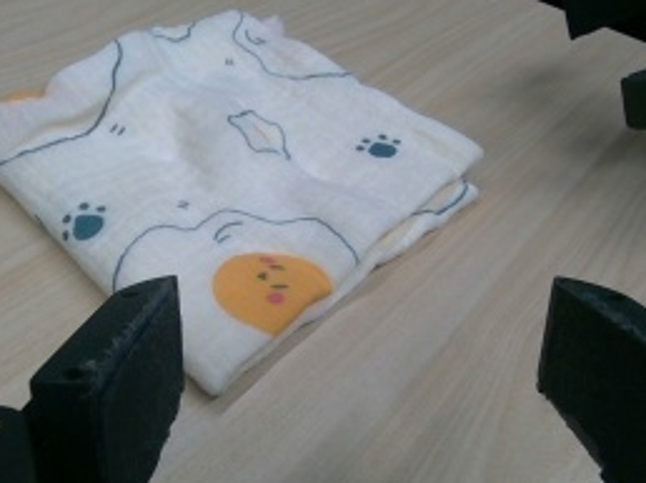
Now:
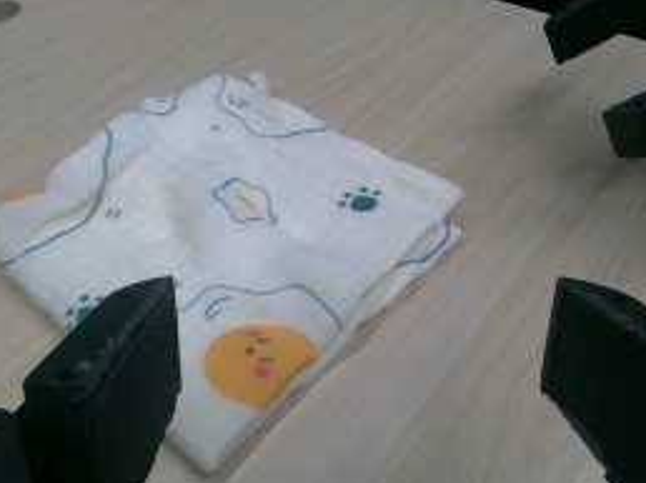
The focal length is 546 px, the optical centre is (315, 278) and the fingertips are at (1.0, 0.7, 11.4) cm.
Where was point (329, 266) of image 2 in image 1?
[348, 202]
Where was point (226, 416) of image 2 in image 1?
[235, 337]
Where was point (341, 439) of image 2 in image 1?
[354, 375]
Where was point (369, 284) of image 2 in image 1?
[389, 224]
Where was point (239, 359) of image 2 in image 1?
[251, 282]
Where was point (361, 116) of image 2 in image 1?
[380, 72]
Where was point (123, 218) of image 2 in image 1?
[129, 135]
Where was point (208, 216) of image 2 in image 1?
[221, 141]
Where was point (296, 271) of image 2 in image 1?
[314, 204]
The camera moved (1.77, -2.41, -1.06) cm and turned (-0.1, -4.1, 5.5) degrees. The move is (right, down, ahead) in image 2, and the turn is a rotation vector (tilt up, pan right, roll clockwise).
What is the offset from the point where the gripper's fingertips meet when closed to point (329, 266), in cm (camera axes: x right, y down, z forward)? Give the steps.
In image 1: (348, 202)
Lens distortion: small
Corrected for the turn = (348, 202) rotated by (0.1, 4.1, -5.5) degrees = (380, 196)
Disparity in y = 196 - 266 = -70 px
Pixels from centre = 196 - 278 = -82 px
Depth = (focal length × move down - pixels from centre × move ahead) / disparity = (546 × (-2.41) - (-82) × (-1.06)) / (-70) = (-1315.86 - 86.92) / (-70) = -1402.78 / (-70) = 20.0 cm
Right of the camera = (x - centre x) × depth / focal length = (329 - 315) × 20.0 / 546 = 0.5 cm
Down from the camera = (y - centre y) × depth / focal length = (266 - 278) × 20.0 / 546 = -0.4 cm
Offset = (right, down, depth) - fingertips = (0.5, -0.4, 20.0) - (1.0, 0.7, 11.4) = (-0.5, -1.1, 8.6) cm
Between the fingers? no
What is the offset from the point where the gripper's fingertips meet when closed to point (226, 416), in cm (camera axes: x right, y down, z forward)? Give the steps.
In image 1: (235, 337)
Lens distortion: small
Corrected for the turn = (235, 337) rotated by (0.1, 4.1, -5.5) degrees = (280, 341)
Disparity in y = 341 - 416 = -75 px
Pixels from centre = 341 - 278 = 63 px
Depth = (focal length × move down - pixels from centre × move ahead) / disparity = (546 × (-2.41) - 63 × (-1.06)) / (-75) = (-1315.86 - (-66.78)) / (-75) = -1249.08 / (-75) = 16.7 cm
Right of the camera = (x - centre x) × depth / focal length = (226 - 315) × 16.7 / 546 = -2.7 cm
Down from the camera = (y - centre y) × depth / focal length = (416 - 278) × 16.7 / 546 = 4.2 cm
Offset = (right, down, depth) - fingertips = (-2.7, 4.2, 16.7) - (1.0, 0.7, 11.4) = (-3.7, 3.5, 5.3) cm
Between the fingers? no
